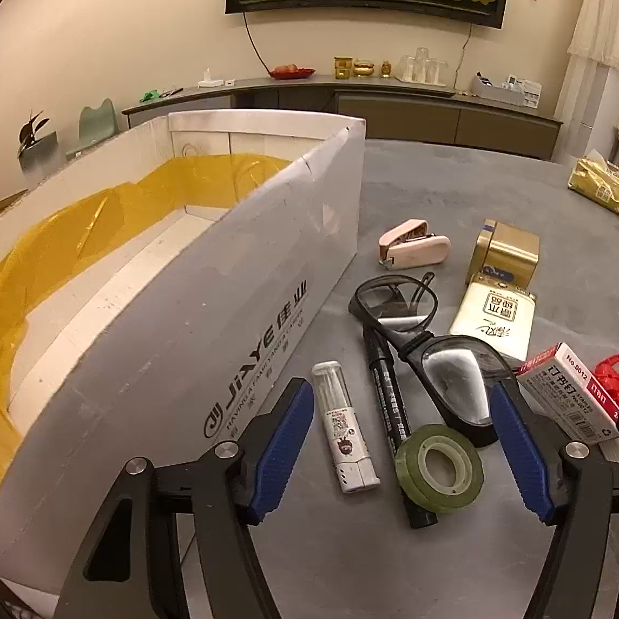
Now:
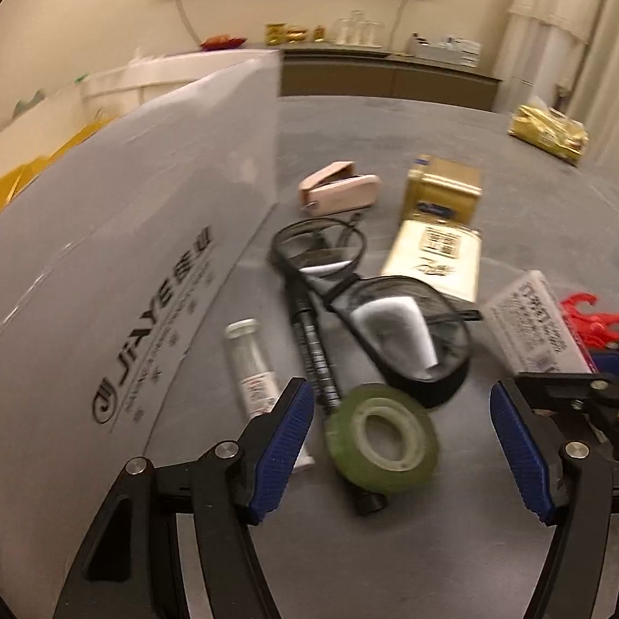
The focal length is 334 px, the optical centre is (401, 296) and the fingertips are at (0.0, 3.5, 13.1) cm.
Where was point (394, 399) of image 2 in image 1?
[451, 438]
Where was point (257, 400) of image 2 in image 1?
[338, 430]
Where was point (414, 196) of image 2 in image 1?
[480, 260]
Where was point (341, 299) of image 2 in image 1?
[415, 353]
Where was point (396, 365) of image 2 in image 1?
[455, 410]
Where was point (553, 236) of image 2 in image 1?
[602, 296]
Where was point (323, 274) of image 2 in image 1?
[400, 328]
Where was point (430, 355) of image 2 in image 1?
[484, 403]
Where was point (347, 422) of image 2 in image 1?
[412, 453]
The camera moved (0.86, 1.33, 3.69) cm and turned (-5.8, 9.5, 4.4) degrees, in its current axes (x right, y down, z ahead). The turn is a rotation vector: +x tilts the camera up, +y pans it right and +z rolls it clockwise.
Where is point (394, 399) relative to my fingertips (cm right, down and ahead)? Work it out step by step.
Match in image 1: (451, 438)
Lens distortion: too large to triangulate
Depth by eye ≈ 14.1 cm
Right of the camera ≈ -0.3 cm
Down from the camera ≈ 4.5 cm
Offset = (right, down, depth) - fingertips = (-0.3, 4.5, 14.1) - (0.0, 3.5, 13.1) = (-0.3, 1.0, 1.0) cm
Would closing now pinch that exact spot? maybe
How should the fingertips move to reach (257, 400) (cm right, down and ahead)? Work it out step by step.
Match in image 1: (338, 430)
Lens distortion: too large to triangulate
Depth by eye ≈ 14.6 cm
Right of the camera ≈ -7.0 cm
Down from the camera ≈ 5.1 cm
Offset = (right, down, depth) - fingertips = (-7.0, 5.1, 14.6) - (0.0, 3.5, 13.1) = (-7.0, 1.6, 1.5) cm
Would closing now pinch that exact spot? no
